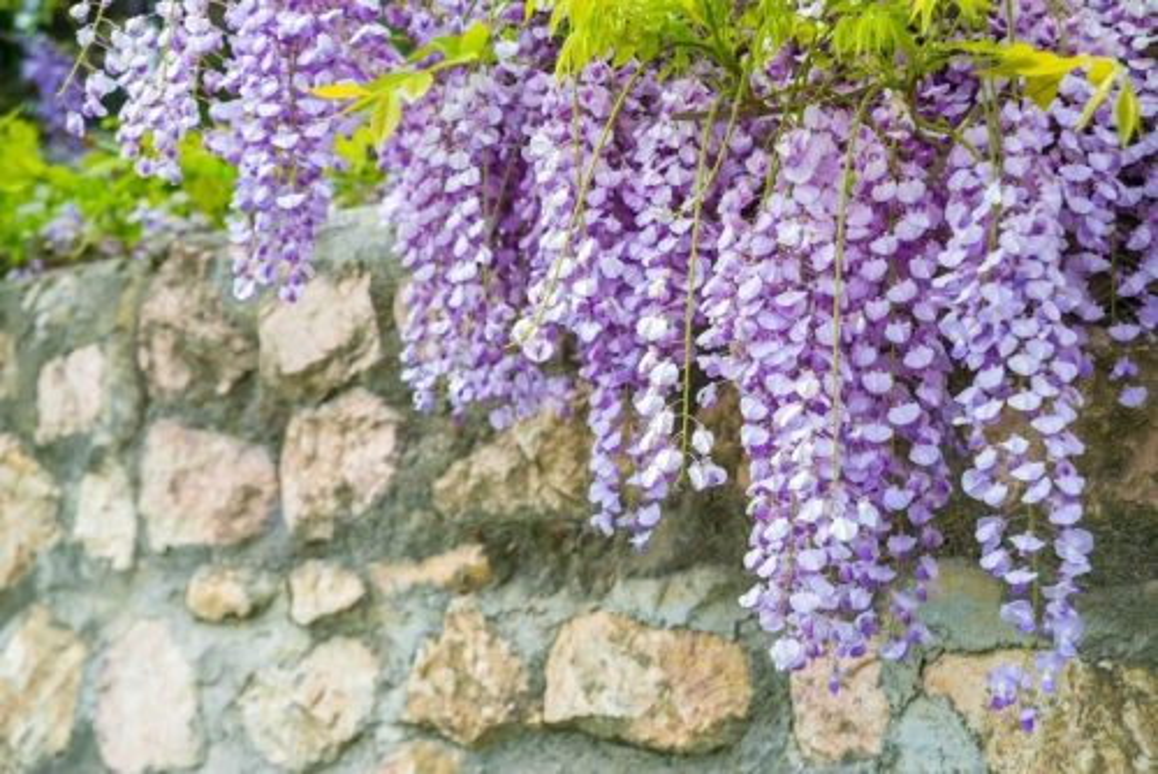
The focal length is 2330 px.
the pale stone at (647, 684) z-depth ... 2.2 m
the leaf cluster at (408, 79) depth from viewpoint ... 1.8 m
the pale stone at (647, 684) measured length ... 0.2 m
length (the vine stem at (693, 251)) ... 0.3 m
